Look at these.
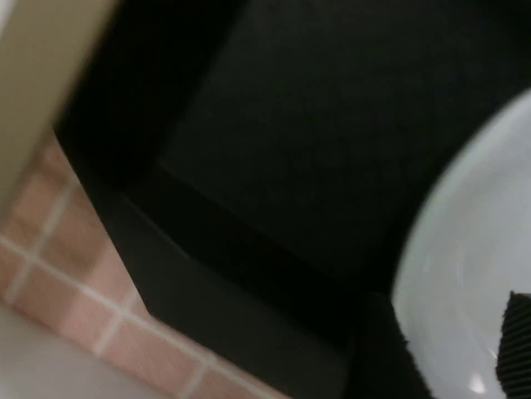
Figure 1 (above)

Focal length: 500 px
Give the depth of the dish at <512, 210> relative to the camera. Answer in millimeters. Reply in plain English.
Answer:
That's 184 millimeters.
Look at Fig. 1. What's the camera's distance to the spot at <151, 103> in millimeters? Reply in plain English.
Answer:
Approximately 177 millimeters.
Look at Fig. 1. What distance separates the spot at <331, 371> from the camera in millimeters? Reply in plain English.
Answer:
I'd say 181 millimeters.
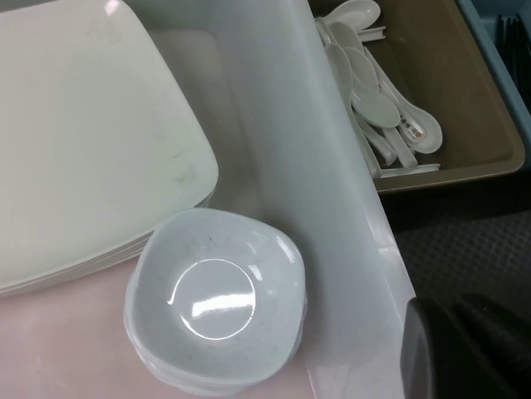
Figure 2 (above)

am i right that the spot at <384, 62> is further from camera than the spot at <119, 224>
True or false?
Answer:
true
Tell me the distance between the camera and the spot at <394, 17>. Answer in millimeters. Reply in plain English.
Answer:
It's about 631 millimeters away.
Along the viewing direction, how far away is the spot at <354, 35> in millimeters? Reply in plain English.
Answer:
It's 599 millimeters away.
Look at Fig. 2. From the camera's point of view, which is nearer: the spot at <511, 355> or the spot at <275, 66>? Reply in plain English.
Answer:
That would be the spot at <511, 355>.
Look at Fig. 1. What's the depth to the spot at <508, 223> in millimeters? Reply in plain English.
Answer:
Around 185 millimeters.
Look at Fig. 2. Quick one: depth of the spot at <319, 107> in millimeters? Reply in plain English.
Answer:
It's roughly 385 millimeters from the lens.
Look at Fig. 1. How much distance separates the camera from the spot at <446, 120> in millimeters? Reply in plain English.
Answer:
Estimated at 182 millimeters.
